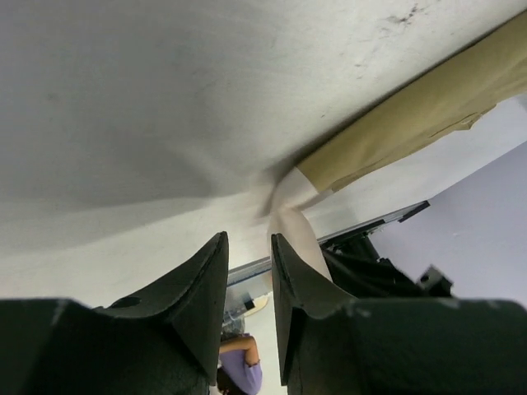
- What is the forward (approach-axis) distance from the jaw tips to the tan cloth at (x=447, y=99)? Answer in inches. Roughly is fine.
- 2 in
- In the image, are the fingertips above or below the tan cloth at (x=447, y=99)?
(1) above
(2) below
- (2) below
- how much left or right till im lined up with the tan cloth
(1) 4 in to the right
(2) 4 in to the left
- (1) 4 in to the right
